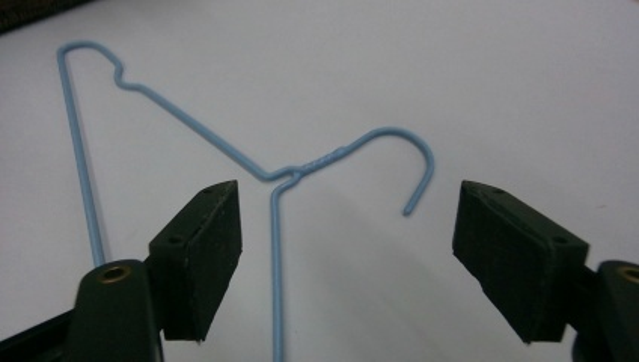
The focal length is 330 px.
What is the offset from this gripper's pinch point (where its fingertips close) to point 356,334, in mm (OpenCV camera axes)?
(9, 65, 41)

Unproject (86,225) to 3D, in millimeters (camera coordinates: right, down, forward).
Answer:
(-132, 25, 184)

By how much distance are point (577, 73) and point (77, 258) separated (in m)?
0.35

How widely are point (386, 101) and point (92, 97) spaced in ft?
0.70

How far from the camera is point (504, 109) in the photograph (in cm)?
22.6

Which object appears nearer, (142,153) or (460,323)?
(460,323)

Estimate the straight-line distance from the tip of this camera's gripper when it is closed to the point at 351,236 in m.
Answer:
0.07

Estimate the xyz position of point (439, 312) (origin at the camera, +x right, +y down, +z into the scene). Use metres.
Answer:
(0.058, 0.064, 0.158)

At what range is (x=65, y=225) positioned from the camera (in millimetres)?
185

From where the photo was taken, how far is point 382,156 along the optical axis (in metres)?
0.21

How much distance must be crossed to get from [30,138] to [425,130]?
264 millimetres

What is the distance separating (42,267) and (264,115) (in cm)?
15.2

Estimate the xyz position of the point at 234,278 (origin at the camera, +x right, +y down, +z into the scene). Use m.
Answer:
(-0.043, 0.050, 0.168)

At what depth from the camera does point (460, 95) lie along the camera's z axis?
23.4 centimetres

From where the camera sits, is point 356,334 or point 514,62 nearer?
point 356,334

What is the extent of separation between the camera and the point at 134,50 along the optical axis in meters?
0.27

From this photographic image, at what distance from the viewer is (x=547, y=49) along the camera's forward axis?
0.26 metres

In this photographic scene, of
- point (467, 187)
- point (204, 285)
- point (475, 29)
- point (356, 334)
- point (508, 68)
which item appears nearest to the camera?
point (204, 285)

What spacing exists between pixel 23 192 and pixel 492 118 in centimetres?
30.1

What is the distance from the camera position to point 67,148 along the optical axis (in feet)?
0.70

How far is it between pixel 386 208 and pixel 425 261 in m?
0.04

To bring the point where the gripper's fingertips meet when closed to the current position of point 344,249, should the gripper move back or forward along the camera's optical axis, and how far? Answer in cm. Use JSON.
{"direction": "forward", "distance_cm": 6.3}

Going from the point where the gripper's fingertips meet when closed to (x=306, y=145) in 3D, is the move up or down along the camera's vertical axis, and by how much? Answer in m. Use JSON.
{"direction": "up", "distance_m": 0.029}

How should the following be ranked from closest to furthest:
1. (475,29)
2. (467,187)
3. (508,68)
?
(467,187)
(508,68)
(475,29)

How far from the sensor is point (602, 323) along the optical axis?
0.06 meters

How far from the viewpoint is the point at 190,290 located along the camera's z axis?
6.7cm
